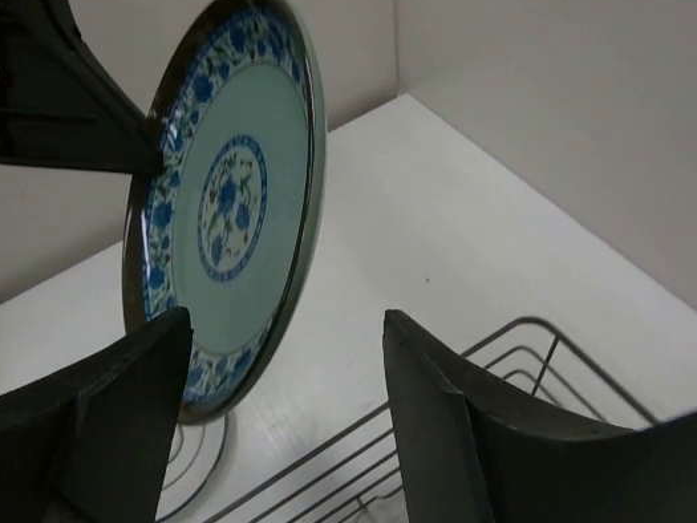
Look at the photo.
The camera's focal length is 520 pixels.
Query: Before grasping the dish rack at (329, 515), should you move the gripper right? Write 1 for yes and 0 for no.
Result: 1
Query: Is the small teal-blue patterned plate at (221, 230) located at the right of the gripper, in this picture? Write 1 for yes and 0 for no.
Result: 0
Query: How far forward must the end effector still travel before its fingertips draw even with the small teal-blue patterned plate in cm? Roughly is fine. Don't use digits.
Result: five centimetres
